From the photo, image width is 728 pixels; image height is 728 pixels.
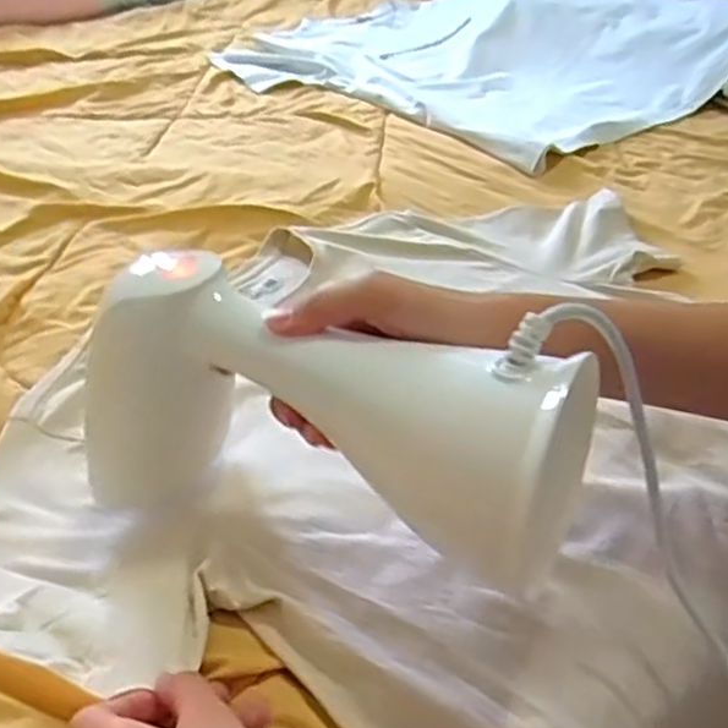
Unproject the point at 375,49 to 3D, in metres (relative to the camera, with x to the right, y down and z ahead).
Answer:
(0.018, -0.483, 1.264)

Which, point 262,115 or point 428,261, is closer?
point 428,261

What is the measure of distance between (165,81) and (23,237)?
18.32 inches

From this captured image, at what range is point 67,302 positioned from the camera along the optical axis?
2.218ft

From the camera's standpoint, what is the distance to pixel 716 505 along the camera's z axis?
0.514 metres

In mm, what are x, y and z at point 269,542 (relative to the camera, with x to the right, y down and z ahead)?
(-53, 101, 454)

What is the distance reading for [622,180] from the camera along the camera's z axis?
2.899 ft

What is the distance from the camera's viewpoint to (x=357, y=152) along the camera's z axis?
3.071 feet

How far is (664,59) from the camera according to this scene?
109.2 centimetres

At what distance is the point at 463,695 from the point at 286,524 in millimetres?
142

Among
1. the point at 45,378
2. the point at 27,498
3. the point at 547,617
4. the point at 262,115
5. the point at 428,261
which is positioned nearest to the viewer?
the point at 547,617

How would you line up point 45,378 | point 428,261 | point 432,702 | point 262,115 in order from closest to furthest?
1. point 432,702
2. point 45,378
3. point 428,261
4. point 262,115

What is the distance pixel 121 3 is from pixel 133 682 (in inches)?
55.71

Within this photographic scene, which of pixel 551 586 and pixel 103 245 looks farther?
pixel 103 245

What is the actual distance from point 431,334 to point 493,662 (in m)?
0.171

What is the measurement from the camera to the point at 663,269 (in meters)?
0.723

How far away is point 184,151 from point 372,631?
2.243 ft

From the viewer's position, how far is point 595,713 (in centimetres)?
40.6

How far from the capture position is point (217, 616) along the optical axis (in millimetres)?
419

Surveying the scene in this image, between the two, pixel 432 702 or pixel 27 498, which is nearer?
pixel 432 702

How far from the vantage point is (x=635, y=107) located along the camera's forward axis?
1.078 metres

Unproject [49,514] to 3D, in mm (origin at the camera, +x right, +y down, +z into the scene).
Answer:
(-191, 92, 496)

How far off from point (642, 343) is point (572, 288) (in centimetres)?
27.5
